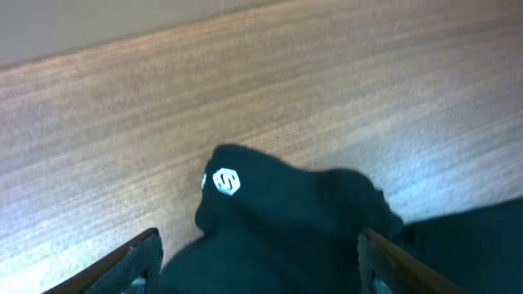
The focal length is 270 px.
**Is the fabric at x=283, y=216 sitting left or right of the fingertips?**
Right, as far as I can tell.

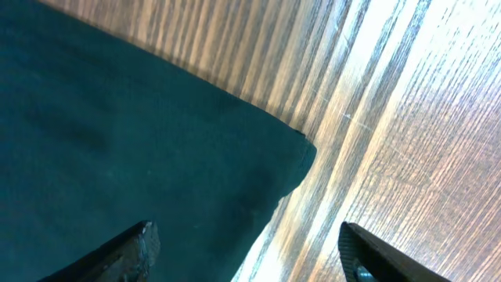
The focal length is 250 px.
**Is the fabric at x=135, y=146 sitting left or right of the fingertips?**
Left, as far as I can tell.

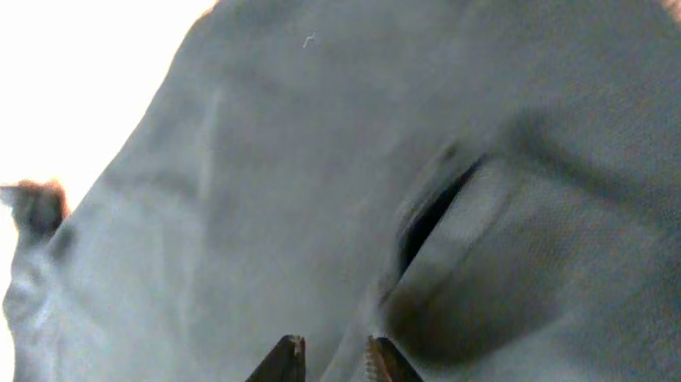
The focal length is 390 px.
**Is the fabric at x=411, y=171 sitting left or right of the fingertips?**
Right, as far as I can tell.

